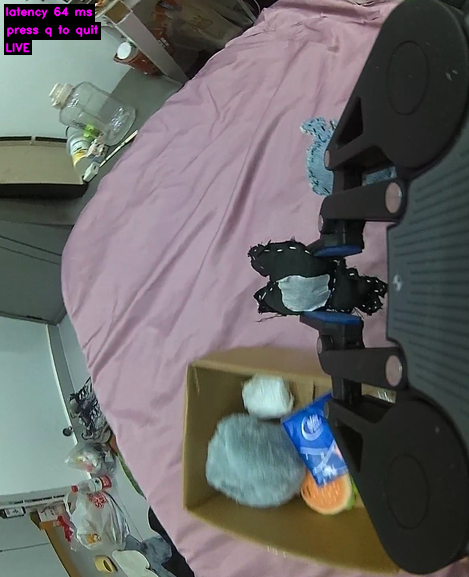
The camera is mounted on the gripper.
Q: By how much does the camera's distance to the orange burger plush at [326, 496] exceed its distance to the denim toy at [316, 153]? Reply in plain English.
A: The gap is 2.9cm.
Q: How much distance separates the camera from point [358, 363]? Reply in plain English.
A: Roughly 7.5cm from the viewpoint.
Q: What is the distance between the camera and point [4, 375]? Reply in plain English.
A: Maybe 101.9cm.
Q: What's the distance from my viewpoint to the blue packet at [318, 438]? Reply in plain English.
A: Depth: 21.1cm.
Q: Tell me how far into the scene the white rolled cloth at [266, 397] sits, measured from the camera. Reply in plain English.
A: About 25.1cm from the camera.
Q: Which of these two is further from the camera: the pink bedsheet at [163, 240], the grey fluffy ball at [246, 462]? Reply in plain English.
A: It's the pink bedsheet.
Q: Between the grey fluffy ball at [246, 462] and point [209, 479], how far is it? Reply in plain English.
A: Close to 5.0cm.
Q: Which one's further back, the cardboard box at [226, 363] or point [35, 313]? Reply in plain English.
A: Point [35, 313].
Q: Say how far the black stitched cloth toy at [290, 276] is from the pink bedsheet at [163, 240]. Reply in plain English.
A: My estimate is 30.3cm.
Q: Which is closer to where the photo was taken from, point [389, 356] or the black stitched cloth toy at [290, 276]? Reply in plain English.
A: I'd say point [389, 356].
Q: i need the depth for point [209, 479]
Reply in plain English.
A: Approximately 21.9cm.
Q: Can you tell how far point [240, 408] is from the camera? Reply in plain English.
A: The camera is 27.0cm from point [240, 408].
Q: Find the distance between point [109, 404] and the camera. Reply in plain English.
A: I'd estimate 41.2cm.
